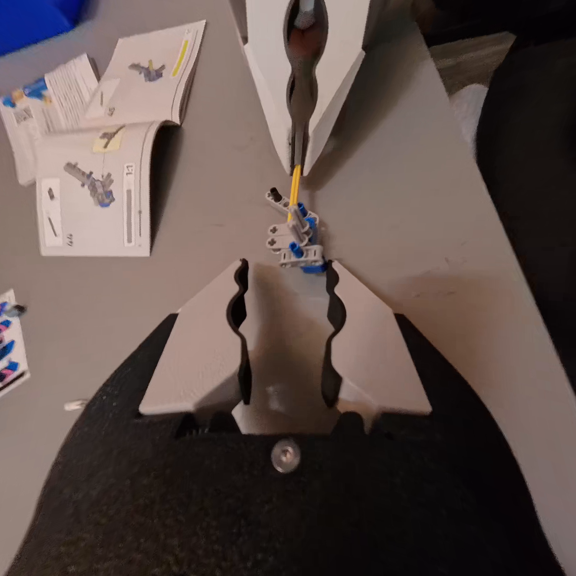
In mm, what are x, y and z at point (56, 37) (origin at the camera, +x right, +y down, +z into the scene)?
(-285, -307, 300)

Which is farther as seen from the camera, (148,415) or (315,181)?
(315,181)

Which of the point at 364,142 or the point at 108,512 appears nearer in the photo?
the point at 108,512

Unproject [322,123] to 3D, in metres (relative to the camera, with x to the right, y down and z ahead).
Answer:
(0.019, -0.092, 0.136)

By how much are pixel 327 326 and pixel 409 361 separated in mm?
71

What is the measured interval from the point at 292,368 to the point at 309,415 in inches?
1.02

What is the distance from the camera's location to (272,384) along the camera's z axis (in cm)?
14.2

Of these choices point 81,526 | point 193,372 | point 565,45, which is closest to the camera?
point 81,526

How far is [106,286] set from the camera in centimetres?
18.3

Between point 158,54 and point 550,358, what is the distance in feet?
1.312

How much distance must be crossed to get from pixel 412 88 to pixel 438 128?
0.042 meters

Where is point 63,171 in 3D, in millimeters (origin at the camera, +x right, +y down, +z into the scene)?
(-179, -93, 195)

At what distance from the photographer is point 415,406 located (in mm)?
63

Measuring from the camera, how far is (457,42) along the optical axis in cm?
109.6

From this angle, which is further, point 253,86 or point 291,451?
point 253,86

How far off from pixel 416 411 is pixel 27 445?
0.766 ft

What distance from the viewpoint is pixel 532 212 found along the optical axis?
145 millimetres

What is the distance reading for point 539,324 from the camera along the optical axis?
0.125m

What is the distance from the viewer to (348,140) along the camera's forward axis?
0.178 meters

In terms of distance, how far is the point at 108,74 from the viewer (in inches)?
9.92

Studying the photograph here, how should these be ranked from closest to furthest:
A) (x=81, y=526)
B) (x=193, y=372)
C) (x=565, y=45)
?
1. (x=81, y=526)
2. (x=193, y=372)
3. (x=565, y=45)

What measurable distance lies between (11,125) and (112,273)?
0.223 m

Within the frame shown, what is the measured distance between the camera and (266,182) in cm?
18.2
